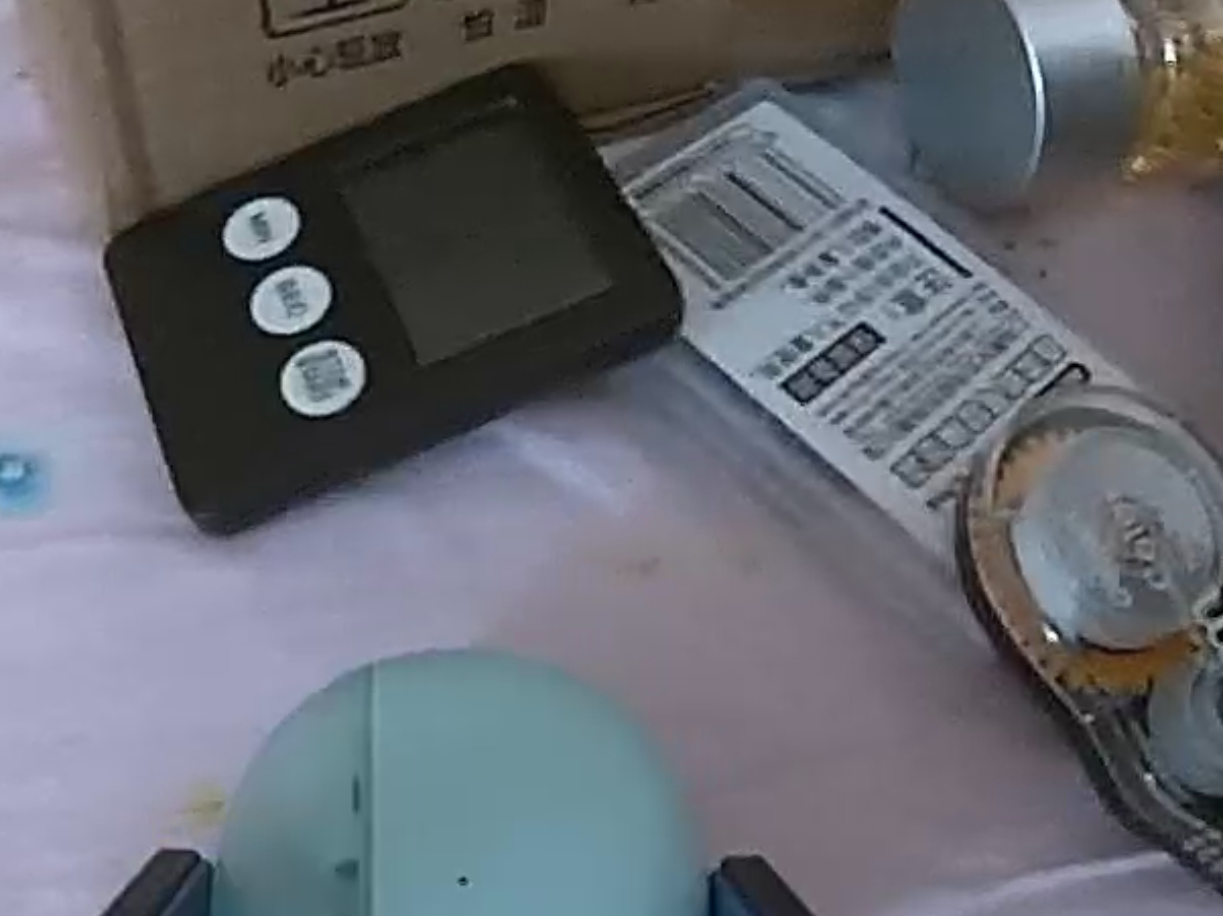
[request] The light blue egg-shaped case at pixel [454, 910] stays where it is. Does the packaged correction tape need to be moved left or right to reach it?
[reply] Left
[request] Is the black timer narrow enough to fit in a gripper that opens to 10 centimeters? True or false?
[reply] True
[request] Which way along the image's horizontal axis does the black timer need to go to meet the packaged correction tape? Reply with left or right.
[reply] Right
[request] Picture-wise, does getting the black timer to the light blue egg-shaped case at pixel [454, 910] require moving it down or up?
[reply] Down
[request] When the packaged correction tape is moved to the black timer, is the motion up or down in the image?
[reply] Up
